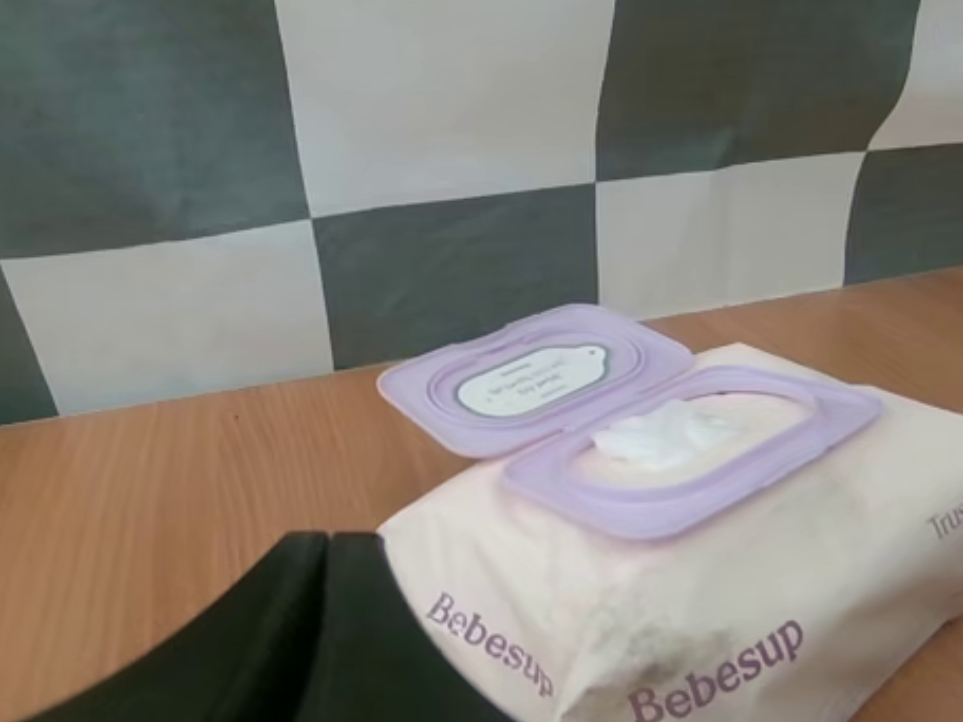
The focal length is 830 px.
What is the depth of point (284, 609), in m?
0.092
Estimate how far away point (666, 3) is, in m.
0.379
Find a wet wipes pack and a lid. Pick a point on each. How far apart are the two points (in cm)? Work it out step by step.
Wet wipes pack: at (689, 554), depth ≈ 21.7 cm
Lid: at (486, 395), depth ≈ 29.9 cm
Gap in the image plane ≈ 6.0 cm
Depth gap = 29.9 - 21.7 = 8.2 cm
Straight-line distance = √(gap in the image plane² + depth gap²) = √(6.0² + 8.2²) = 10.2 cm
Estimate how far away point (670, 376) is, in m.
0.297
